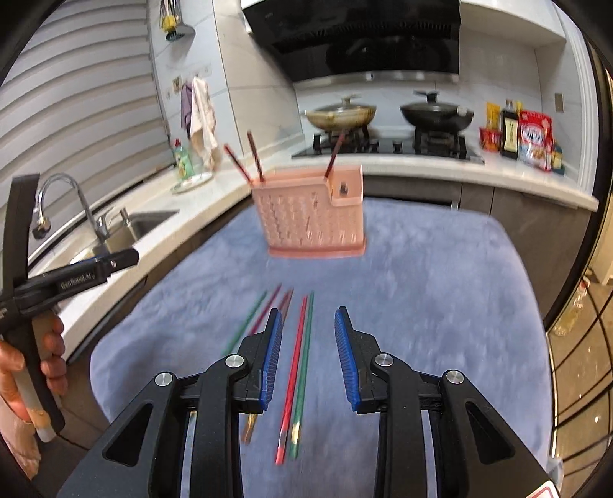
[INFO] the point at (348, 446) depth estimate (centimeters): 17.5
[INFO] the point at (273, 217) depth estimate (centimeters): 40.1
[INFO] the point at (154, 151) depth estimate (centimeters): 91.1
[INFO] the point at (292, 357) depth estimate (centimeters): 27.3
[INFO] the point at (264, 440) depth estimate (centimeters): 18.9
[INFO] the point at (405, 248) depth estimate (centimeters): 41.1
